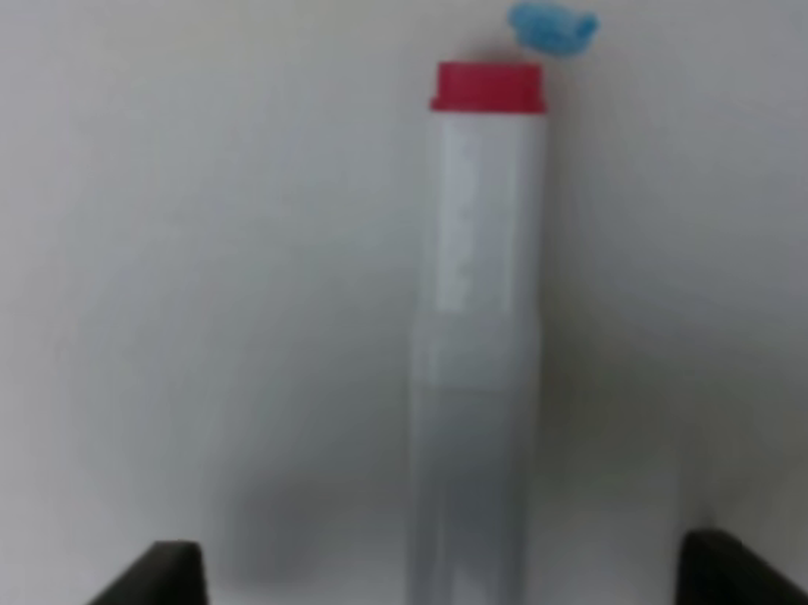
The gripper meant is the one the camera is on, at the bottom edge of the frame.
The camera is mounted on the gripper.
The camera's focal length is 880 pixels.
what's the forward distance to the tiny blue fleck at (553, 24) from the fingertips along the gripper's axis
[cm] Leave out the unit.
2.2
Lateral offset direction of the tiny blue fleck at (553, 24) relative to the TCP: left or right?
right
